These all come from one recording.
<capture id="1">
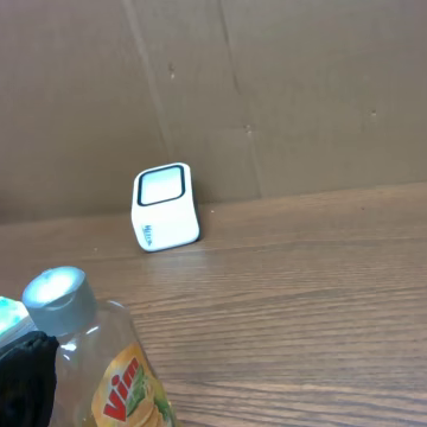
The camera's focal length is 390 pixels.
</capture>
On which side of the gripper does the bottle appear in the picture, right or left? left
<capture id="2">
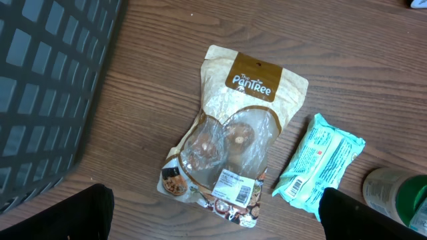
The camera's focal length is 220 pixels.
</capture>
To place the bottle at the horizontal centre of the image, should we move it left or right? left
